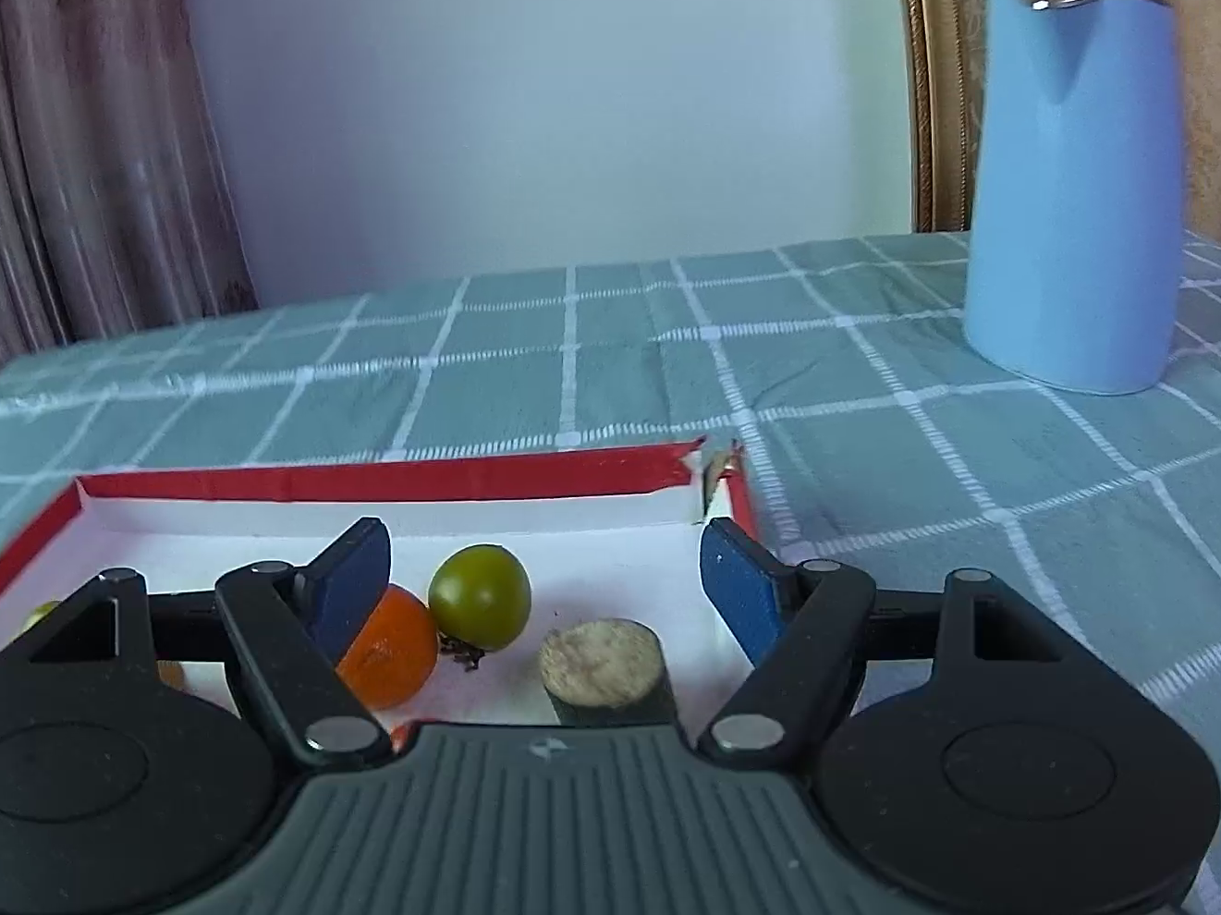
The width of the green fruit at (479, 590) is 0.033 m.
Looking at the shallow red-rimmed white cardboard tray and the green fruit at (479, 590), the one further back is the shallow red-rimmed white cardboard tray.
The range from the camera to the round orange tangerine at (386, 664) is 0.195 m.
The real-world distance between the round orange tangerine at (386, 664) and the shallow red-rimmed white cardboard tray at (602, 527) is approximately 0.109 m.
